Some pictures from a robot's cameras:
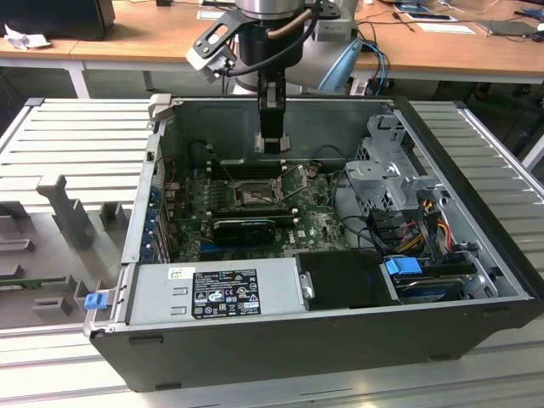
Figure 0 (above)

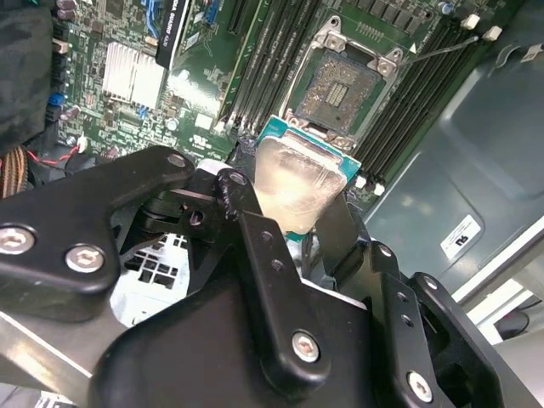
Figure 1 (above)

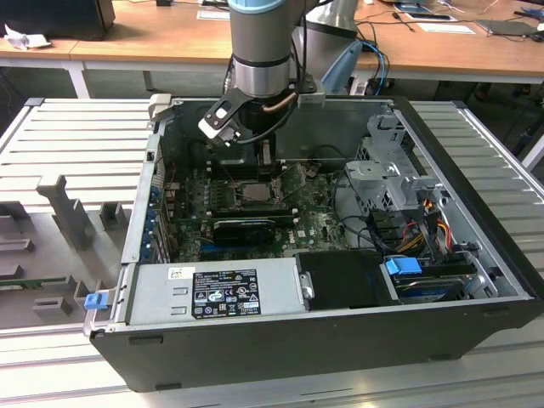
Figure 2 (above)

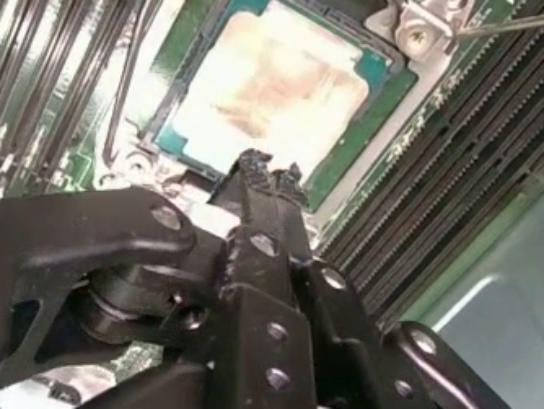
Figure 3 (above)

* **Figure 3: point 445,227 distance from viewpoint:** 8.2 inches
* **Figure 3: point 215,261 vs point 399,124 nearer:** Point 215,261
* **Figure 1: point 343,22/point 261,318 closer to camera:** Point 261,318
